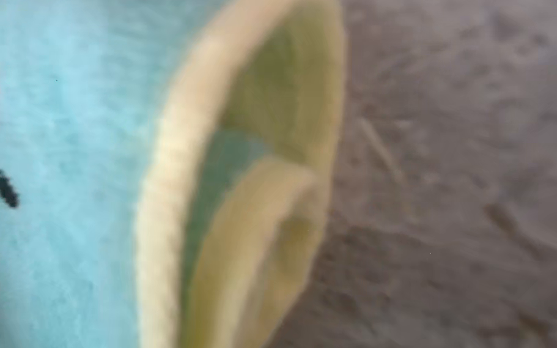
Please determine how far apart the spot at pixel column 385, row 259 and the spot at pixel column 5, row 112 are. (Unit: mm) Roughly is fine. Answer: 79
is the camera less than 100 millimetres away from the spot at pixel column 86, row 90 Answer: Yes.
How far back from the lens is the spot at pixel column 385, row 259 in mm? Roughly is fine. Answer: 70
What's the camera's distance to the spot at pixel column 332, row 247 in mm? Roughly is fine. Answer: 73
